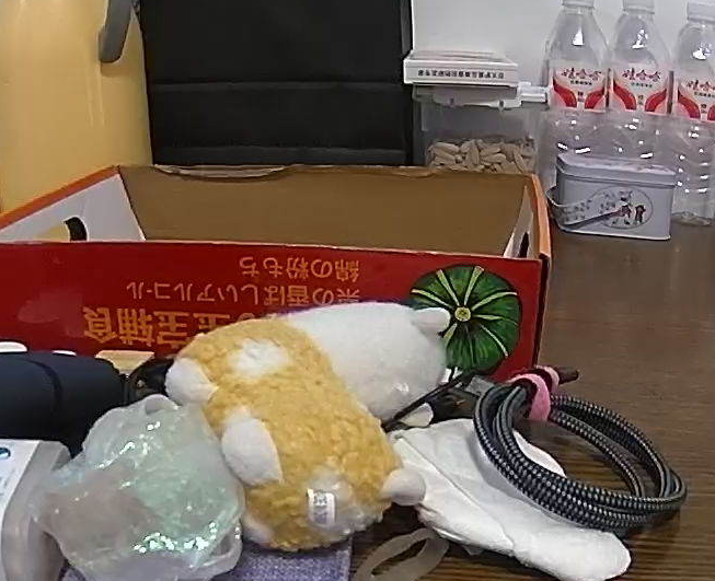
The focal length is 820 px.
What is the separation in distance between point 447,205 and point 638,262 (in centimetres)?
17.0

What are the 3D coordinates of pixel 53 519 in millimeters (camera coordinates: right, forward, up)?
(-92, 227, -67)

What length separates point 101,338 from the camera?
426 millimetres

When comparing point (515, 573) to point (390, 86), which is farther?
point (390, 86)

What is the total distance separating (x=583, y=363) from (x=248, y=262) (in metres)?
0.191

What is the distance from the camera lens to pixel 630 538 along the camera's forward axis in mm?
283

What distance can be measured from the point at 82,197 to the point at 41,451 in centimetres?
34.7

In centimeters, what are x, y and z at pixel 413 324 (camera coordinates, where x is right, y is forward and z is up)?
(2.3, 33.0, -1.4)

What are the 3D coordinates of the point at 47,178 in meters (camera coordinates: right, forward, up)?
(-0.253, 0.639, 0.099)

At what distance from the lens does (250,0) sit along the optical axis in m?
0.726

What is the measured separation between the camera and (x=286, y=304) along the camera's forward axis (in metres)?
0.401

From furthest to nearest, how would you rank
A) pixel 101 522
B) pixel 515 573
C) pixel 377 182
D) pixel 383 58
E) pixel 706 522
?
pixel 383 58 > pixel 377 182 > pixel 706 522 > pixel 515 573 > pixel 101 522

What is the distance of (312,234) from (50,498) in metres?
0.415

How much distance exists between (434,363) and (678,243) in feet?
1.501

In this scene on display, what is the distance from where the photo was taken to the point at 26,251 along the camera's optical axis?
1.363ft

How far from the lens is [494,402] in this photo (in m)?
0.323

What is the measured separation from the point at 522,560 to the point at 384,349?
10.0 cm

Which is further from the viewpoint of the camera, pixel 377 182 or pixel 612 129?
pixel 612 129

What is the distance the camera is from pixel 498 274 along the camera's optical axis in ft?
1.237

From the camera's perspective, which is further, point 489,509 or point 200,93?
point 200,93

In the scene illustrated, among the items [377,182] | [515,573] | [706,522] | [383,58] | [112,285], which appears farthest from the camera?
[383,58]

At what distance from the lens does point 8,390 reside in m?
0.277

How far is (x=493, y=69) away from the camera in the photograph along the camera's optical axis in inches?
26.35
